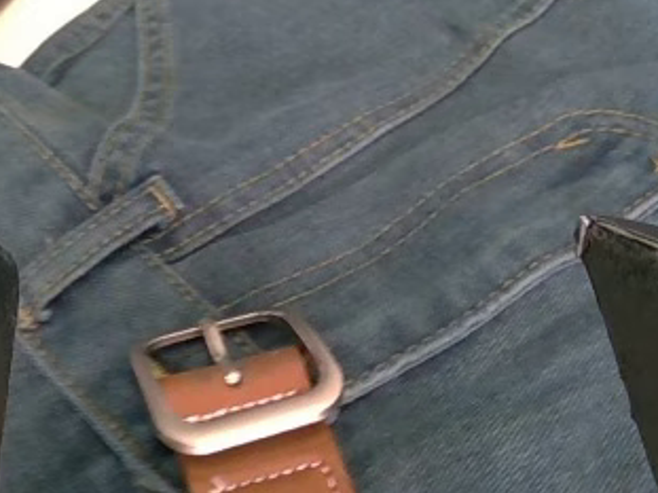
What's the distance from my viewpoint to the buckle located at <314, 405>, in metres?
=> Close to 0.19 m.
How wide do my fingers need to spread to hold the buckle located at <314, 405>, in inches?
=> Approximately 2 in.
